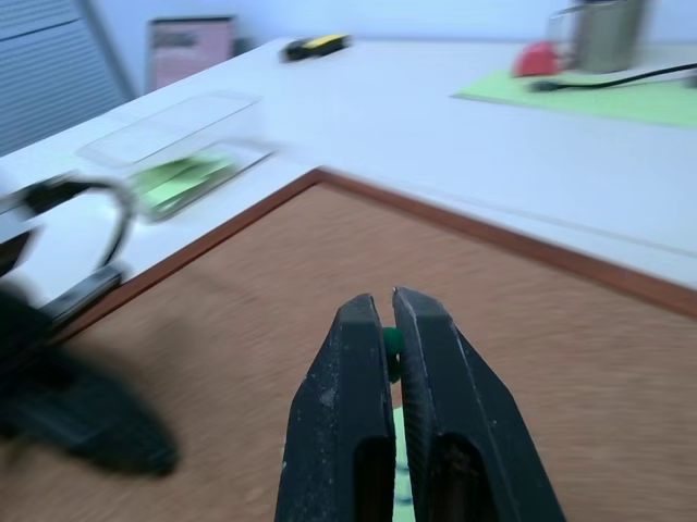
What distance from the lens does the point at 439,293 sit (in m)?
0.23

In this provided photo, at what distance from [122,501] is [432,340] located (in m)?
0.16

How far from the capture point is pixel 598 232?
0.27 metres

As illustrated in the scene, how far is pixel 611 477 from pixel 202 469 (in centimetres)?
15.3

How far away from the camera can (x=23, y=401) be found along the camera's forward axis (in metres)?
0.17

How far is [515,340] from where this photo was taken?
0.20 meters

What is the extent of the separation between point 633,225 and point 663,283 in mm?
76

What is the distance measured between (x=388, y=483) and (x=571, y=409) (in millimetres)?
136

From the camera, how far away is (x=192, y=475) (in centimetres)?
17.2

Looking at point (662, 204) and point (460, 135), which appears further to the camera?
point (460, 135)

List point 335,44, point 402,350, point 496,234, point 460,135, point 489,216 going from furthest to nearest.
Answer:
point 335,44
point 460,135
point 489,216
point 496,234
point 402,350

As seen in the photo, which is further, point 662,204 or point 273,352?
point 662,204

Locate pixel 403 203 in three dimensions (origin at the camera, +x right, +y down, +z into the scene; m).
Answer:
(0.042, -0.040, 0.298)

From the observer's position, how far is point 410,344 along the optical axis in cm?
8.0

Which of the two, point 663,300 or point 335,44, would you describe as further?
point 335,44

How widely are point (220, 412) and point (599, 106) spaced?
0.43m

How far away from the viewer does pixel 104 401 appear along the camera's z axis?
181 millimetres

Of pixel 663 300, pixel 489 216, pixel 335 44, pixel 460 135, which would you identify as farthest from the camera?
pixel 335 44

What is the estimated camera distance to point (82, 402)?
17.9 cm

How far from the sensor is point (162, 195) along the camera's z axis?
0.38 metres

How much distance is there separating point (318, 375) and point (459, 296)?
16.5cm

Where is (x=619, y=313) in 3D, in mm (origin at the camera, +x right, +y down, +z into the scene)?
(129, 24, 199)

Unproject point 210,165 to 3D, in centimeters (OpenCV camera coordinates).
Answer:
(-12.7, -9.2, 40.9)
